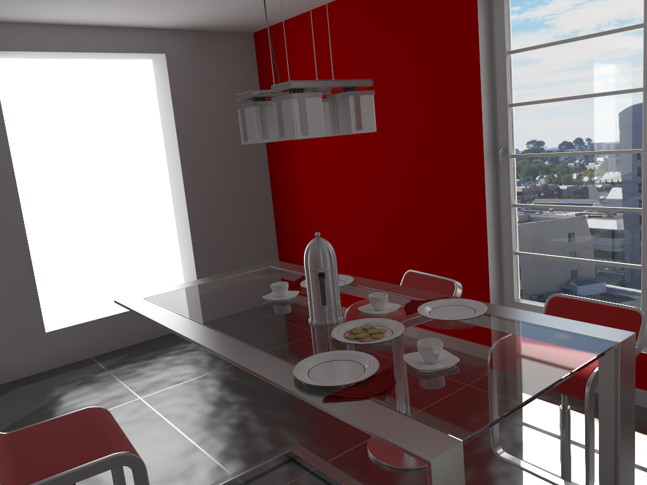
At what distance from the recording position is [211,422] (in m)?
3.29

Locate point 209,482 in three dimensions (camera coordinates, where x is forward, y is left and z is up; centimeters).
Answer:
(270, 55, -116)

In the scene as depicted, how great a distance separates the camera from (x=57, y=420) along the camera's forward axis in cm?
185

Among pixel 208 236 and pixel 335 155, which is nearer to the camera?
pixel 335 155

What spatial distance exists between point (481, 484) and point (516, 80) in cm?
228

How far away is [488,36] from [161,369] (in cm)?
322

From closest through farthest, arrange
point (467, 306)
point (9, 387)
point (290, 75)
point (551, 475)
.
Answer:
point (467, 306)
point (551, 475)
point (9, 387)
point (290, 75)

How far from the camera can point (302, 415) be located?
326 cm

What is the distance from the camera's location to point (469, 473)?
2.58 meters

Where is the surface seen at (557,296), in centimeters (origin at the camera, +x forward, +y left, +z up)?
(230, -96, -22)

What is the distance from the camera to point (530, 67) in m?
3.29

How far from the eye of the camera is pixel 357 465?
2724mm

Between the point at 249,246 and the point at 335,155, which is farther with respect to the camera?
the point at 249,246

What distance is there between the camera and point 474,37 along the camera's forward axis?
3.40 m

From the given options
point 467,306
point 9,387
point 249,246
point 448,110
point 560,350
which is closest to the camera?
point 560,350

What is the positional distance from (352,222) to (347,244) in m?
0.22

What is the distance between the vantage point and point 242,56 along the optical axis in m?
5.19

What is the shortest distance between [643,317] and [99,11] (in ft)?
12.6

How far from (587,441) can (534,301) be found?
5.89 feet

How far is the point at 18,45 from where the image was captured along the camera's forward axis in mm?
4066

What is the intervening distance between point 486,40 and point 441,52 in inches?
11.9

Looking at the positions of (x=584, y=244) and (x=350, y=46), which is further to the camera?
(x=350, y=46)

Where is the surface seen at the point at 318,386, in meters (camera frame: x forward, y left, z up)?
(1.32, 0.01, -0.34)
